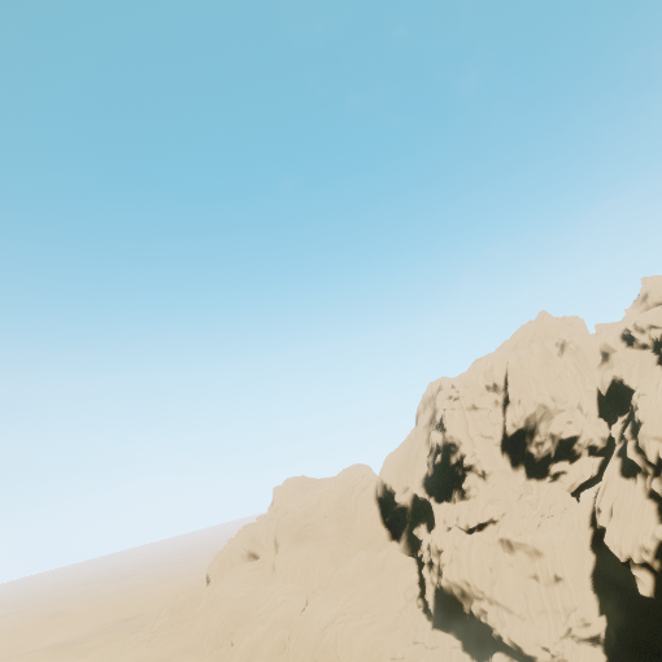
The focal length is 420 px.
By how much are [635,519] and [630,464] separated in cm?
768

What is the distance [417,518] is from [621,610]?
3279 cm

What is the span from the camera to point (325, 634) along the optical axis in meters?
58.5

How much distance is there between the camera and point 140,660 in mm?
59511

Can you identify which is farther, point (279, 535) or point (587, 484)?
point (279, 535)

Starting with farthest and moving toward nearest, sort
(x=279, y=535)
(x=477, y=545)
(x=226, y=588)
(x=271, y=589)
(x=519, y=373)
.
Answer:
(x=279, y=535)
(x=226, y=588)
(x=271, y=589)
(x=519, y=373)
(x=477, y=545)

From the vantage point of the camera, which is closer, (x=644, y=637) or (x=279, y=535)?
(x=644, y=637)

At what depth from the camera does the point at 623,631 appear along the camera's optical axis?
41.4 metres

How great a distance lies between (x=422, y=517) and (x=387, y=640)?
1747 centimetres

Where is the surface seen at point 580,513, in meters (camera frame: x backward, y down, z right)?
(-50.86, 22.61, 31.02)

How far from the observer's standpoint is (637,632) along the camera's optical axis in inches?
1572

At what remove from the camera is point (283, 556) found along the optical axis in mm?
76230

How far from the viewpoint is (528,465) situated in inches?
2347

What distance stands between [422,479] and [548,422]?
22.8 m

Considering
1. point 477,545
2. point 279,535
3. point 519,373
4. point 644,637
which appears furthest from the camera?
point 279,535

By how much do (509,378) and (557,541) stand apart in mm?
20177

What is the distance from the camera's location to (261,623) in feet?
204

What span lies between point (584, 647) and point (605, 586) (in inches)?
260

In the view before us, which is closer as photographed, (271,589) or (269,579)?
(271,589)

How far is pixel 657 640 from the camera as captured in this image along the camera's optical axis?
3842 centimetres

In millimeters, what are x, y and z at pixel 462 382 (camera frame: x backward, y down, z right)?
(-60663, 7608, 19544)

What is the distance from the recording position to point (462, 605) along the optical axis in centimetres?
5333

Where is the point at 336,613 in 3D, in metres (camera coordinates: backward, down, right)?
(-60.97, 40.00, 1.02)
